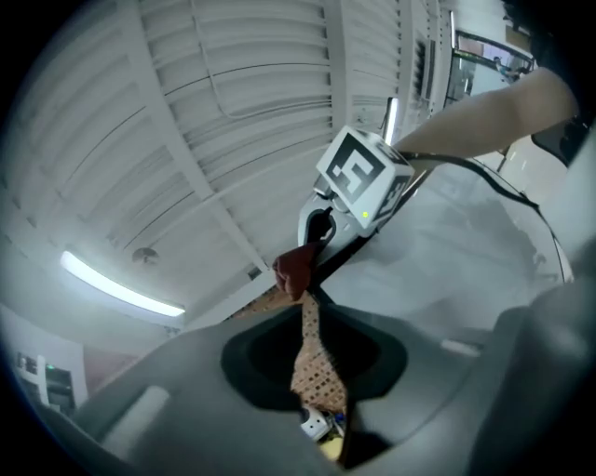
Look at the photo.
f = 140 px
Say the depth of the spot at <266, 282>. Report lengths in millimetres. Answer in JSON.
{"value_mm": 1784}
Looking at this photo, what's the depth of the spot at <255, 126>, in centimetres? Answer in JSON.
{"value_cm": 96.1}
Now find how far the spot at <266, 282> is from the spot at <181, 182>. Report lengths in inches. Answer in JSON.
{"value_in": 57.1}
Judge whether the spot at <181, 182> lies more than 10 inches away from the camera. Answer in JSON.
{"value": true}
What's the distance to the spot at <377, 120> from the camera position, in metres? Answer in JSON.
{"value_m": 1.564}
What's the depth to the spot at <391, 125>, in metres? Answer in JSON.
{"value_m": 1.209}
